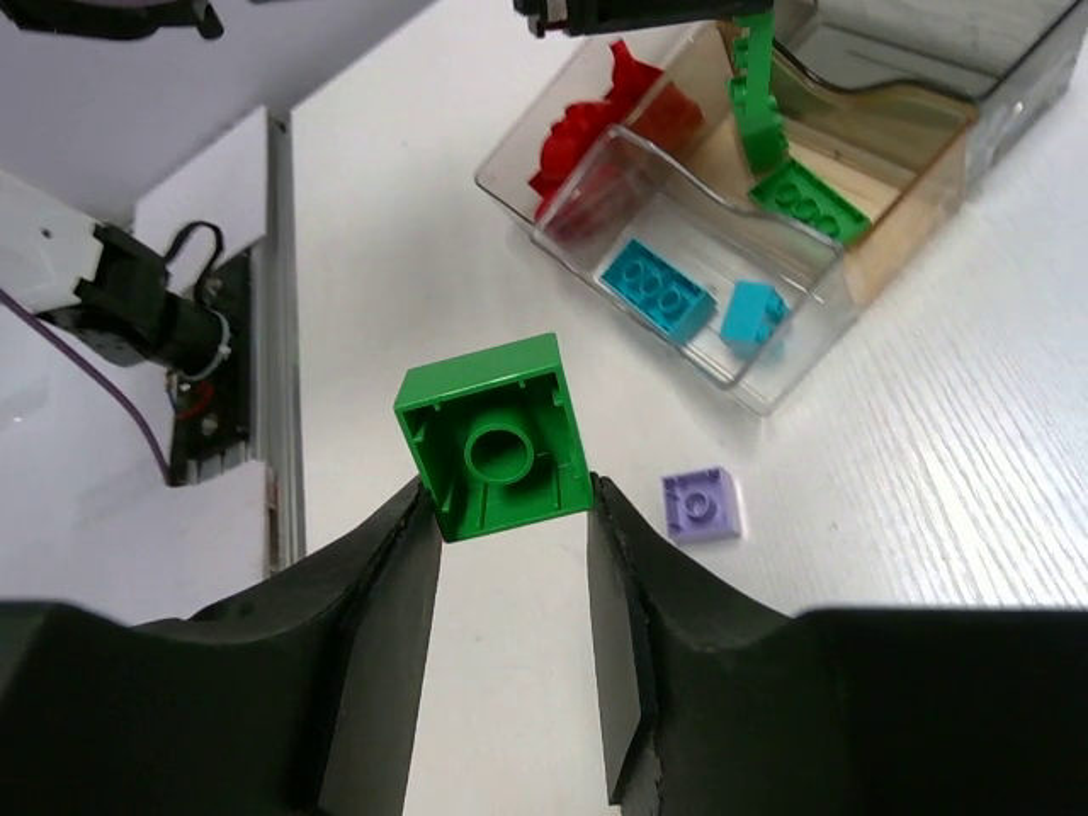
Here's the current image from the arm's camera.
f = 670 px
From the camera's view, does putting your hand on the right side of the green lego at <485, 417> and pushing move the green lego at <485, 417> toward the cyan lego at <677, 306>?
A. no B. yes
Answer: A. no
Would the green lego at <485, 417> need a longer hook than the cyan lego at <677, 306> to pull it in to the camera?
A. no B. yes
Answer: A. no
Cutting a strip off one side of this photo to lose the cyan lego at <677, 306> but keep the green lego at <485, 417>, which side should I cut, right or left?
A. left B. right
Answer: B. right
